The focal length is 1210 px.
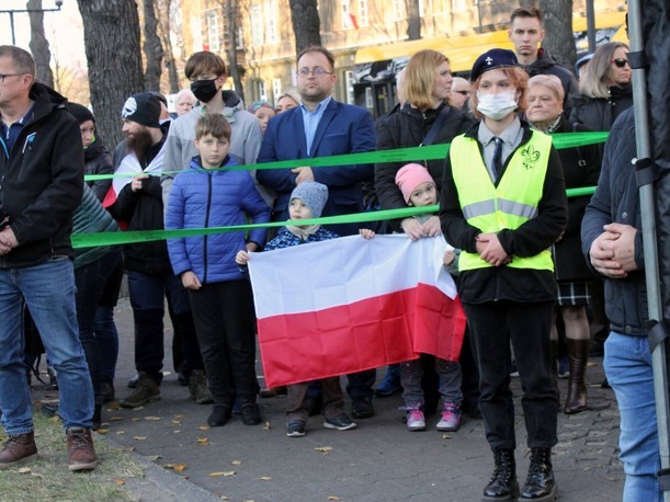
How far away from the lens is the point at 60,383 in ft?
22.6

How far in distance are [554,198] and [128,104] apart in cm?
384

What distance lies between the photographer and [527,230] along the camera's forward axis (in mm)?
5763

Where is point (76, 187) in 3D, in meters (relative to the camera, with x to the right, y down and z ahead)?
(-1.43, -0.35, 6.68)

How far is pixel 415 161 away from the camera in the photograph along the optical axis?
302 inches

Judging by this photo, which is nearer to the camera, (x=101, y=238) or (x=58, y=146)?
(x=58, y=146)

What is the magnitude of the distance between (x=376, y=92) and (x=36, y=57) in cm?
930

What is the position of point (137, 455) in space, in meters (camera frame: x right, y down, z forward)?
(-1.16, 1.20, 7.12)

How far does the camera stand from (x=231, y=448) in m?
7.38

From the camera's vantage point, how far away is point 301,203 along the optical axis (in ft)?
25.2

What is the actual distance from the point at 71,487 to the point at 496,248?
2582 millimetres

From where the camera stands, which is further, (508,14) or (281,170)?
(508,14)

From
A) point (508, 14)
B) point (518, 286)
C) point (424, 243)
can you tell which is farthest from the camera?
point (508, 14)

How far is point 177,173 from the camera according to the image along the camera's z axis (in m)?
8.13

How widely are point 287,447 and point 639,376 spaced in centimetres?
336

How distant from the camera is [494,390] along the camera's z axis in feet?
19.4

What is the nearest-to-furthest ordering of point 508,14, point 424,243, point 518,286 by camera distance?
point 518,286, point 424,243, point 508,14

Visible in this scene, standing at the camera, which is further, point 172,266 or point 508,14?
point 508,14

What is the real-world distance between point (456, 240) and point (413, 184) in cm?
151

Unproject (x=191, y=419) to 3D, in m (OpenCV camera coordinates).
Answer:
(-0.98, 1.15, 8.24)

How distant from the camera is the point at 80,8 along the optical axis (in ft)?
42.6

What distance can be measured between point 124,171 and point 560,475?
3976mm

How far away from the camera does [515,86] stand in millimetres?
5964
